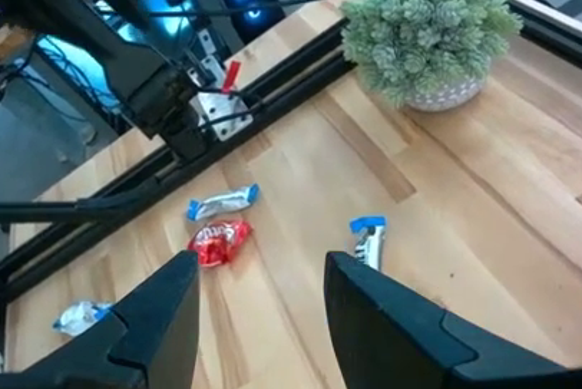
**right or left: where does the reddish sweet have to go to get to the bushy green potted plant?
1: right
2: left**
1

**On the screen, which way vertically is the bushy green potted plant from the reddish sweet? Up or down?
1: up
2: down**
1

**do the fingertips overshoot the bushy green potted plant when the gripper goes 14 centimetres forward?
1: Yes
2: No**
2

